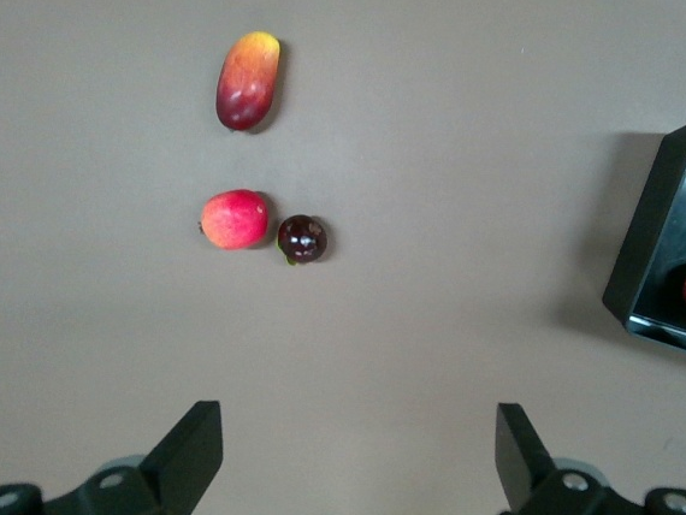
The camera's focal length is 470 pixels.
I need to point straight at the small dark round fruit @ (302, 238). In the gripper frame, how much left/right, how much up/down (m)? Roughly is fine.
left by 0.09 meters, up by 0.04 meters
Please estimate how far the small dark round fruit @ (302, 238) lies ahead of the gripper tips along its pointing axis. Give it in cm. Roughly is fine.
40 centimeters
